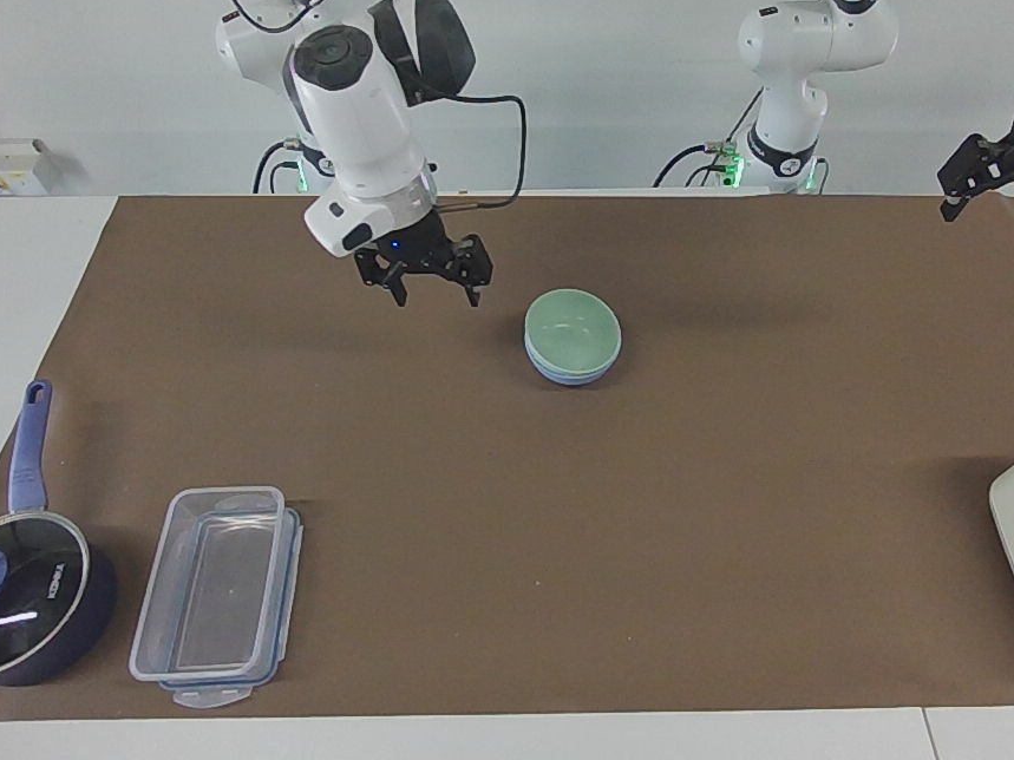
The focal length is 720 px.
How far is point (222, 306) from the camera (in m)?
1.096
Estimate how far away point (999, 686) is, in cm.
81.0
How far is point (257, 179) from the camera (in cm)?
145.2
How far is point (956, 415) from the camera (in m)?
1.010
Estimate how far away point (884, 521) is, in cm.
92.0
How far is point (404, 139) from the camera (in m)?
0.656
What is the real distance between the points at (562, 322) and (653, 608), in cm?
40.6
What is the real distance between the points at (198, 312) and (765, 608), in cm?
89.3
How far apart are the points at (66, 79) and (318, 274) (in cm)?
109.6
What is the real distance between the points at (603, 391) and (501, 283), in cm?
25.0
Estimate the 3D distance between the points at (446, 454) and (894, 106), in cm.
158.1
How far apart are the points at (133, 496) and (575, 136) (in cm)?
137.7
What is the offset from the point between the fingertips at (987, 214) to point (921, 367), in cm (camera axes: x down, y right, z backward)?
17.5, 7.6, -29.2
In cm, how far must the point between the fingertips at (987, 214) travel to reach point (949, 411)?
35.7
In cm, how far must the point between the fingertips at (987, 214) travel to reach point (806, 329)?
35.8
